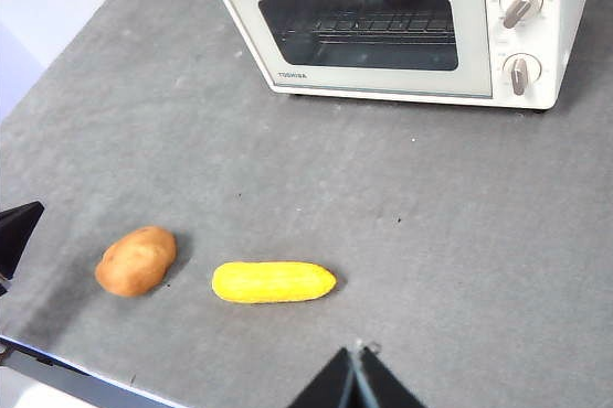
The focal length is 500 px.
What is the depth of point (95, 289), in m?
0.61
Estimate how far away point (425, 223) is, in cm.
53.1
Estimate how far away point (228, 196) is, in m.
0.63
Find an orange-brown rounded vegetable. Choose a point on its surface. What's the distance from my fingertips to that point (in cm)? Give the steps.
Where the fingertips would meet: at (356, 359), depth ≈ 13.4 cm
Orange-brown rounded vegetable: at (135, 264), depth ≈ 55.0 cm
Forward = object depth - fingertip depth = 55.0 - 13.4 = 41.6 cm
Right of the fingertips ≈ -24.4 cm
Down from the fingertips ≈ -2.5 cm
Total distance = √(forward² + right² + down²) = √(41.6² + (-24.4)² + (-2.5)²) = 48.3 cm
